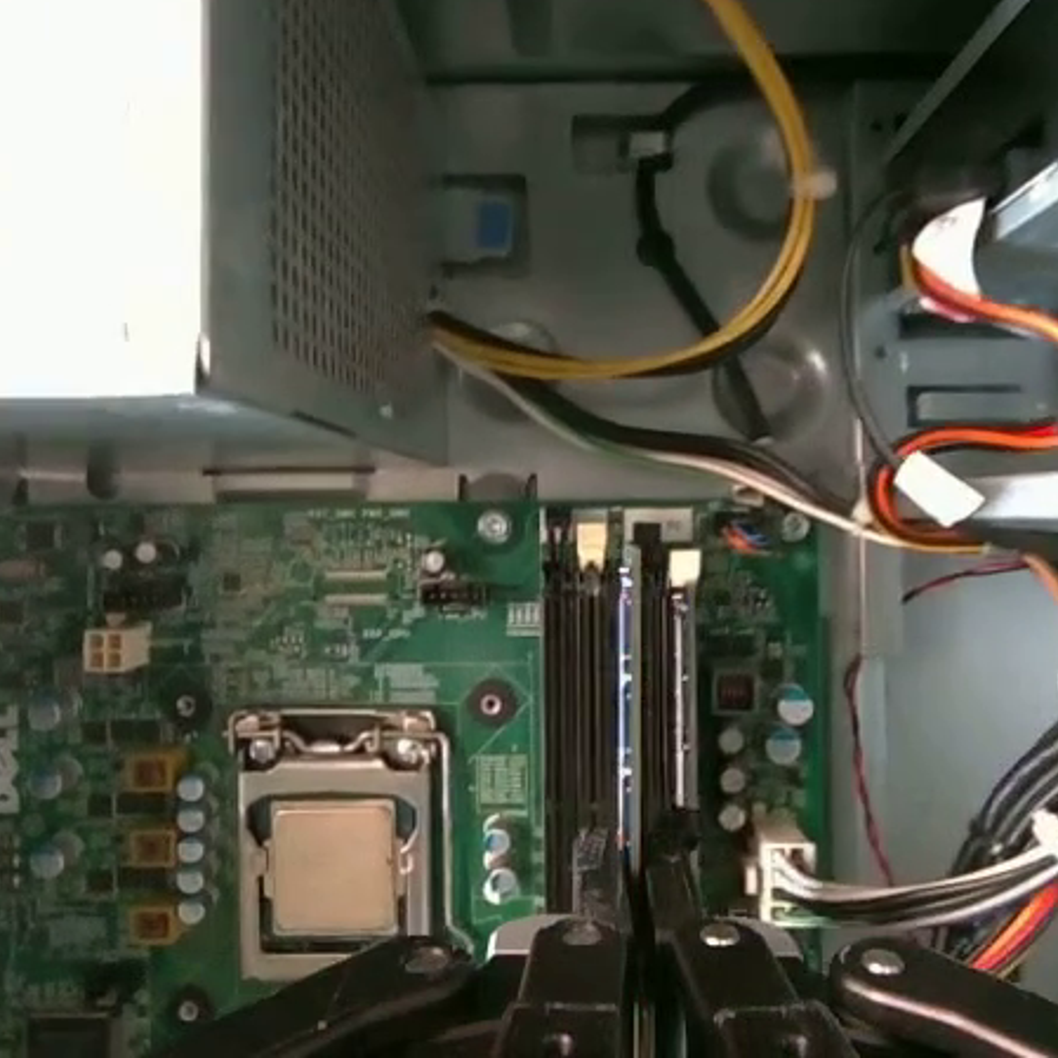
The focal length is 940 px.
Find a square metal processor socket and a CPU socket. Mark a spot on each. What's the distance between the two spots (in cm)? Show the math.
Square metal processor socket: pixel (333, 847), depth ≈ 22.2 cm
CPU socket: pixel (345, 792), depth ≈ 22.3 cm
Gap in the image plane ≈ 1.3 cm
Depth gap = 22.3 - 22.2 = 0.1 cm
Total distance = √(gap in the image plane² + depth gap²) = √(1.3² + 0.1²) = 1.3 cm
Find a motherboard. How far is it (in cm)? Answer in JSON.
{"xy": [177, 752], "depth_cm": 22.5}
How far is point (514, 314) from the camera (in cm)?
23.9
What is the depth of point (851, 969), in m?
0.096
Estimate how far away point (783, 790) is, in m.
0.223
